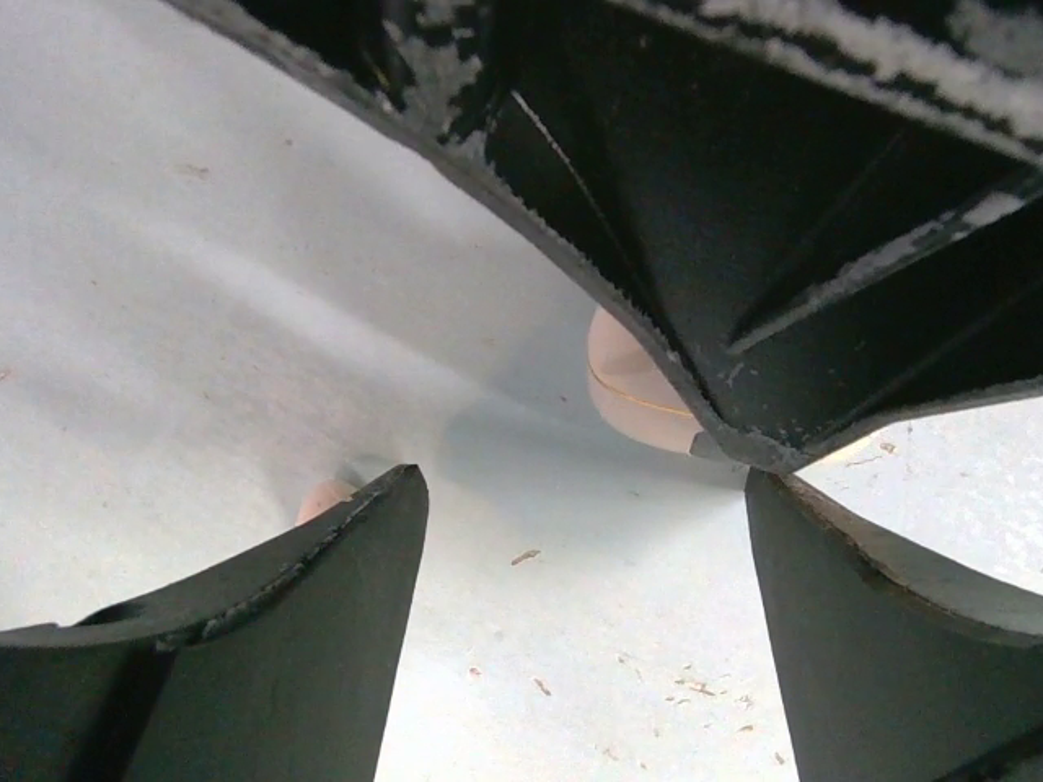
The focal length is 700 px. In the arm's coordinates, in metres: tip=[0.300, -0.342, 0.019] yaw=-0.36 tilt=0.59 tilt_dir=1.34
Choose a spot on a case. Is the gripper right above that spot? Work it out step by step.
Case: pixel (629, 385)
Going straight down, the gripper lands at: (587, 468)
Error right in the picture: about 0.009 m
Error up in the picture: about 0.022 m
Picture right, in the arm's axes = (cos(yaw), sin(yaw)) = (cos(-0.36), sin(-0.36)) = (0.936, -0.352)
Picture up, in the arm's axes = (-sin(yaw), cos(yaw)) = (0.352, 0.936)
Move = error right * picture right + error up * picture up = 0.009 * (0.936, -0.352) + 0.022 * (0.352, 0.936) = (0.016, 0.017) m
Target = tip + move = (0.300, -0.342) + (0.016, 0.017) = (0.316, -0.325) m
Length of the move = sqrt(0.016^2 + 0.017^2) = 0.023 m
Lined up (within 0.02 m)? 0.023 >= 0.02, so no
